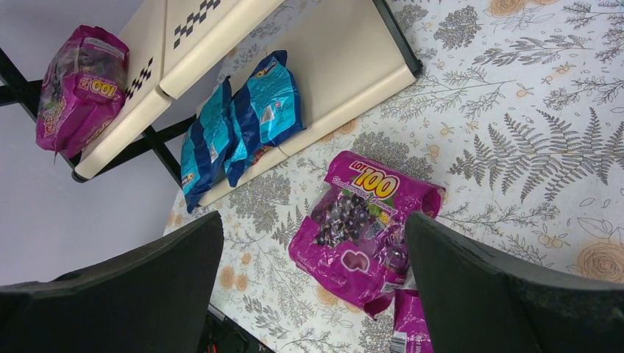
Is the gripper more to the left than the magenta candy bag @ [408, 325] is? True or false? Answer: True
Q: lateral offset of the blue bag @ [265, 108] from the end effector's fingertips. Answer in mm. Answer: 76 mm left
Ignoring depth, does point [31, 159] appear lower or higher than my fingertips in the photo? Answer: Higher
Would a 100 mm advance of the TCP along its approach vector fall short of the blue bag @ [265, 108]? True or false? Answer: True
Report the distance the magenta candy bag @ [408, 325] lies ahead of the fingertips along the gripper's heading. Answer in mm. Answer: 6 mm
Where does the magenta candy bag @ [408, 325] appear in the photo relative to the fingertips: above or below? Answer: Below
